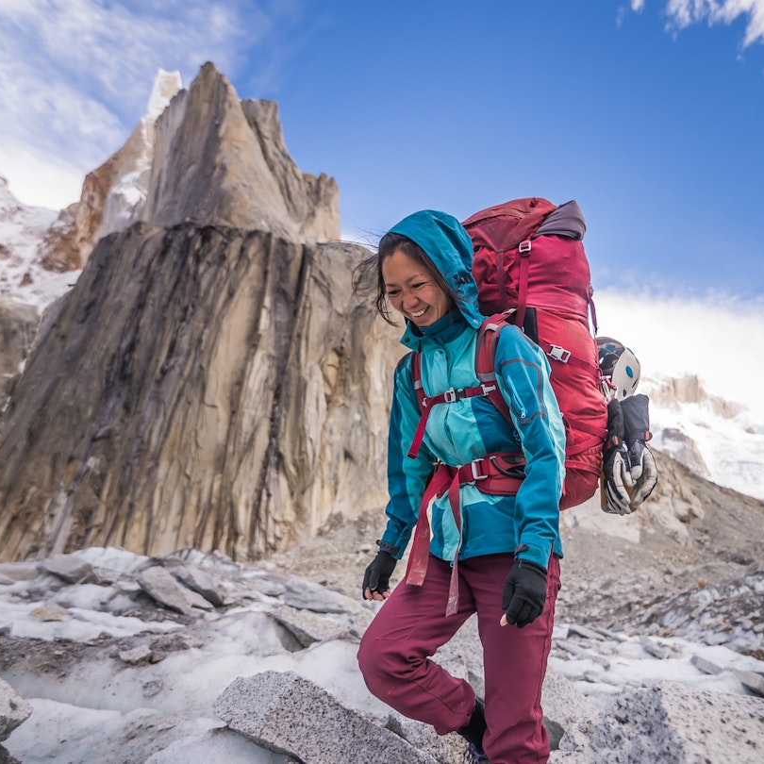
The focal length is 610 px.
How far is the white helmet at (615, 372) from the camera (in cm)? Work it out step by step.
Opposite edges: (601, 336), (629, 396)
Real span ≈ 26.9 cm
Span in pixels = √((629 − 601)² + (396 − 336)²) = 66 px
Distance from the camera = focal length × real span ÷ span in pixels = 610 × 26.9 ÷ 66 = 248.6 cm
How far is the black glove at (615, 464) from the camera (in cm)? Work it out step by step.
Opposite edges: (619, 401), (614, 514)
Real span ≈ 37.6 cm
Span in pixels = √((619 − 614)² + (514 − 401)²) = 113 px
Distance from the camera = focal length × real span ÷ span in pixels = 610 × 37.6 ÷ 113 = 203.0 cm
